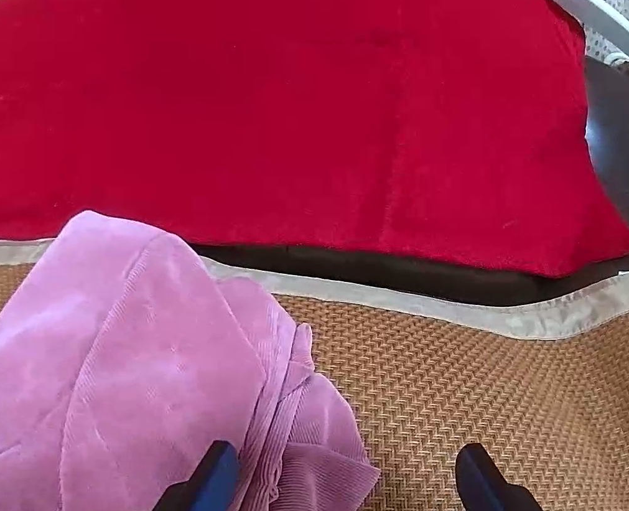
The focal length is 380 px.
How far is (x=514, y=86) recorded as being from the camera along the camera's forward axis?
43.4 centimetres

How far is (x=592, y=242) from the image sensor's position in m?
0.41

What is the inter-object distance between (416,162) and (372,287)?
0.503 ft

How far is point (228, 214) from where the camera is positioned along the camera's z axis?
0.39 metres

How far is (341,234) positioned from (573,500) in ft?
1.06

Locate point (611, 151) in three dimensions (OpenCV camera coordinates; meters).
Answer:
(0.478, -0.206, 0.481)

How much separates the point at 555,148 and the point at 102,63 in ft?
1.99

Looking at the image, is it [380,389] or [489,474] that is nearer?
[489,474]

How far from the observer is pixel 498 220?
419 millimetres

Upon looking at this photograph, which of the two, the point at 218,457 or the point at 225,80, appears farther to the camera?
the point at 225,80

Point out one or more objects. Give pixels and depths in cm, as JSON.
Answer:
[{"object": "woven mat", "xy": [552, 414], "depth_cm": 25.3}]

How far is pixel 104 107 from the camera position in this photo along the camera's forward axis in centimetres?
39.6

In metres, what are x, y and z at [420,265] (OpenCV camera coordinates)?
(0.112, 0.009, 0.400)

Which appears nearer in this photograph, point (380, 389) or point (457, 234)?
point (380, 389)

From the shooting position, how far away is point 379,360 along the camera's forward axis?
0.880 feet

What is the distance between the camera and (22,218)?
38.4cm

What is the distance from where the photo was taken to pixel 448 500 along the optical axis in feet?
0.57

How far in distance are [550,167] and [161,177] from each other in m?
0.48
